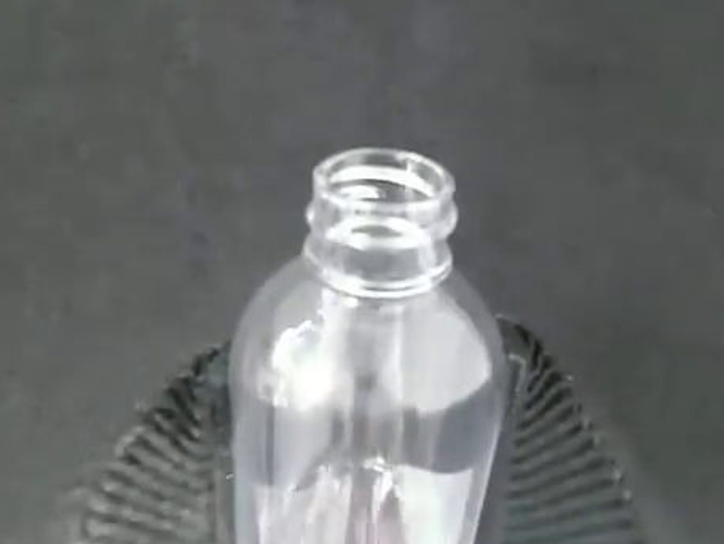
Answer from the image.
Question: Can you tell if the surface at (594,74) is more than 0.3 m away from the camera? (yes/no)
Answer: no

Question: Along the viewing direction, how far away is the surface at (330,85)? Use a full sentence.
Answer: Relative to the camera, the surface at (330,85) sits at a depth of 22.6 cm.

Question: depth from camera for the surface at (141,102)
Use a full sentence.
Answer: Seen from the camera, the surface at (141,102) lies at a depth of 22.6 cm.

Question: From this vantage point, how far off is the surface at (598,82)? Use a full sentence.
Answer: Along the camera's viewing axis, the surface at (598,82) is 22.6 cm out.

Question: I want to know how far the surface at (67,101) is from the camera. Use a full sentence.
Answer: From the lens, the surface at (67,101) is about 22.6 cm away.

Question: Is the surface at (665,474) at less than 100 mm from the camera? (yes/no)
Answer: no

